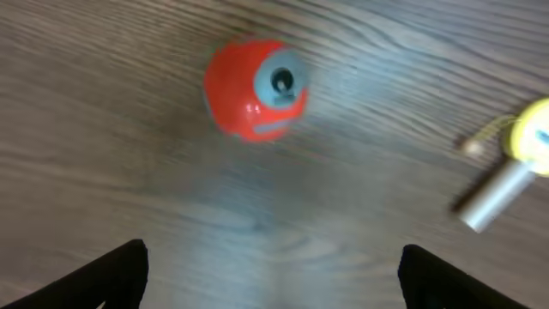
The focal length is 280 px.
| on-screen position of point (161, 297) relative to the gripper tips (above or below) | below |
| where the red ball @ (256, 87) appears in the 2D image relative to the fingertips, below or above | above |
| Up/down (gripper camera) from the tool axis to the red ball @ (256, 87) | up |
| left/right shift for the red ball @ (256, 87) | 9 mm to the left |
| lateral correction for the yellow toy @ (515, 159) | 161 mm to the right |
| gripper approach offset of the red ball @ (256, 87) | 60 mm |
